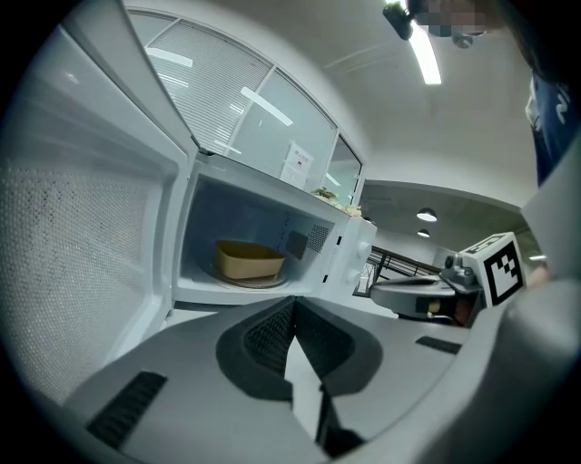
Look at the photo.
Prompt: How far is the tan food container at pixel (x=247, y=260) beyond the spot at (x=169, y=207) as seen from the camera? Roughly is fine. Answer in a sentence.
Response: How much farther the tan food container at pixel (x=247, y=260) is than the spot at (x=169, y=207) from the camera: 14 centimetres.

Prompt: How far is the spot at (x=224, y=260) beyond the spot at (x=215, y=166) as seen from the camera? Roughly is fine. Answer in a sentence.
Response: How much farther the spot at (x=224, y=260) is than the spot at (x=215, y=166) from the camera: 8 centimetres.

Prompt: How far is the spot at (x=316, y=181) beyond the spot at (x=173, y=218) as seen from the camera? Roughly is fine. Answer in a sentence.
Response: How much farther the spot at (x=316, y=181) is than the spot at (x=173, y=218) from the camera: 145 centimetres.

